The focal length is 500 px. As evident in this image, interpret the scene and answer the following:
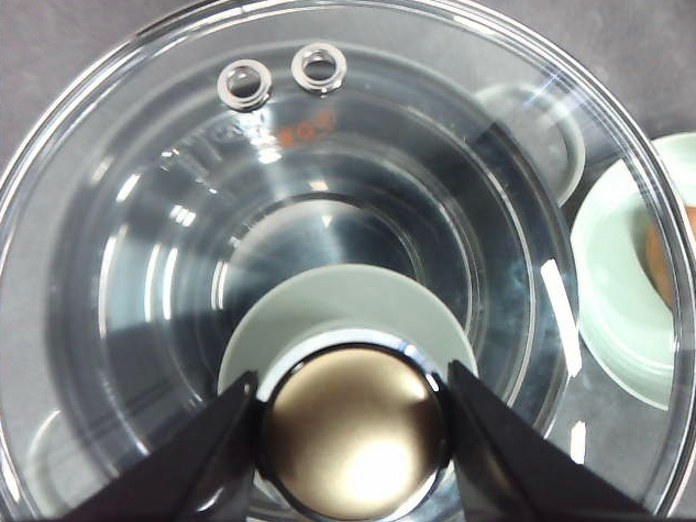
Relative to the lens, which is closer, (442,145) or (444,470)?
(444,470)

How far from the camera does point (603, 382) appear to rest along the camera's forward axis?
37.2 cm

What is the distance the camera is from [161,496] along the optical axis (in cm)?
6.7

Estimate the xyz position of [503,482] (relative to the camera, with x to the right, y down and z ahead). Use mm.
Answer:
(23, 33, 73)

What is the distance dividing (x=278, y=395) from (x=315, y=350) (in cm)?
1.3

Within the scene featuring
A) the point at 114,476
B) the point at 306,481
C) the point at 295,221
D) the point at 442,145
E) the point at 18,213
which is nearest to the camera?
the point at 306,481

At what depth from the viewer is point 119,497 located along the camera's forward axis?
67 millimetres

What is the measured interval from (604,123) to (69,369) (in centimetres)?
21.1

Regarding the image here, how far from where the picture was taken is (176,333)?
27.3cm

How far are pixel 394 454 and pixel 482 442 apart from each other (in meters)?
0.022

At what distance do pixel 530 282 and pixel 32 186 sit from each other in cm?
22.1

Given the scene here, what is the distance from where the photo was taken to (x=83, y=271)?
0.195 metres

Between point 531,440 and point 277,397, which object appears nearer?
point 531,440

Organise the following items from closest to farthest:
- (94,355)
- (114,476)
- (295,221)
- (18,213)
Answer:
(18,213), (114,476), (94,355), (295,221)

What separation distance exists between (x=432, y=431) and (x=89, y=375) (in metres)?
0.163

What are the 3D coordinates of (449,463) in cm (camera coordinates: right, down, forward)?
(1.6, 3.3, 8.1)

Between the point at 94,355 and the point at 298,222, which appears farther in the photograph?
the point at 298,222

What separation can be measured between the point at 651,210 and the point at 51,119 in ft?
0.633

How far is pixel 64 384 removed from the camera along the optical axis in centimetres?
19.0

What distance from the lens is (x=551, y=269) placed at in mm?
244

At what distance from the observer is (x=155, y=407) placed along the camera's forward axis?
0.235 metres

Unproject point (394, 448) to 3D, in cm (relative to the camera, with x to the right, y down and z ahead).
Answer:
(0.9, 3.6, 9.6)

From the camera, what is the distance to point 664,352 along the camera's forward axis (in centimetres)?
36.9
